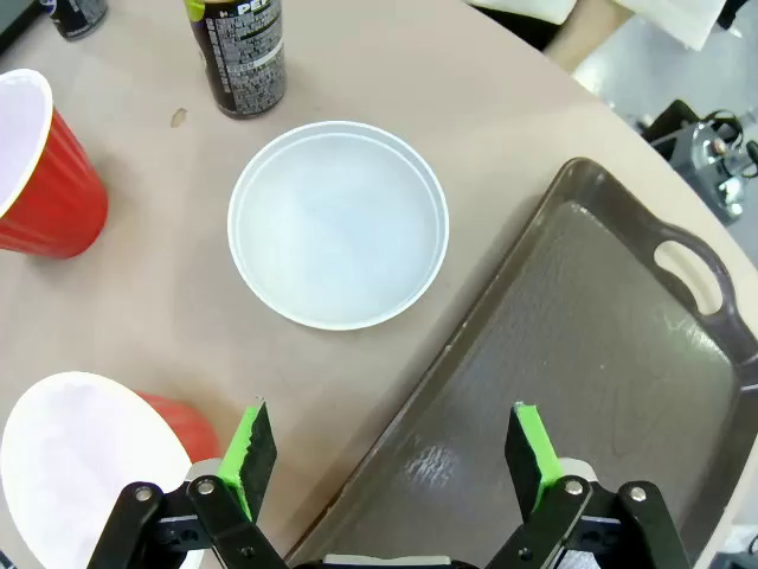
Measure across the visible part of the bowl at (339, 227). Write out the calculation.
True size ≈ 11.2 cm
Edge pixels: (227, 225), (448, 225)
Size in the image = 448 - 227 = 221 px
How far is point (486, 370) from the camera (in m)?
0.254
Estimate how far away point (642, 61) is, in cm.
137.2
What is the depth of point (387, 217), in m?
0.257
